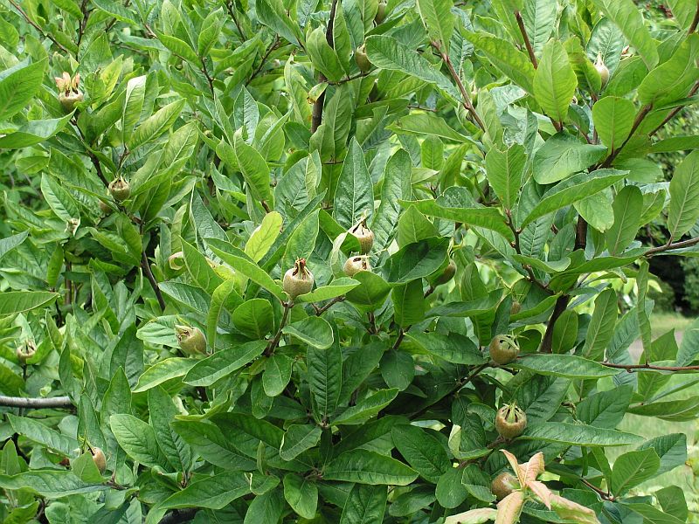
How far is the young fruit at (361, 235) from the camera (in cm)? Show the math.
Edges: (356, 223), (370, 250)
Real size ≈ 3.1 cm
Size in pixels = √((370 - 356)² + (250 - 223)²) = 30 px
Focal length ≈ 1370 px
Depth = focal length · real size / size in pixels = 1370 · 3.1 / 30 = 141.6 cm
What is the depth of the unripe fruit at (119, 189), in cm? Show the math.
Edges: (119, 177), (119, 202)
Real size ≈ 2.9 cm
Size in pixels = 202 - 177 = 25 px
Depth = focal length · real size / size in pixels = 1370 · 2.9 / 25 = 158.9 cm
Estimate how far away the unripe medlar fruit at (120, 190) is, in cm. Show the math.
Edges: (119, 177), (119, 202)
Real size ≈ 2.9 cm
Size in pixels = 202 - 177 = 25 px
Depth = focal length · real size / size in pixels = 1370 · 2.9 / 25 = 158.9 cm
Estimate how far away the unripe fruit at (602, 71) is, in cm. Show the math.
Edges: (596, 56), (607, 82)
Real size ≈ 3.5 cm
Size in pixels = √((607 - 596)² + (82 - 56)²) = 28 px
Depth = focal length · real size / size in pixels = 1370 · 3.5 / 28 = 171.2 cm
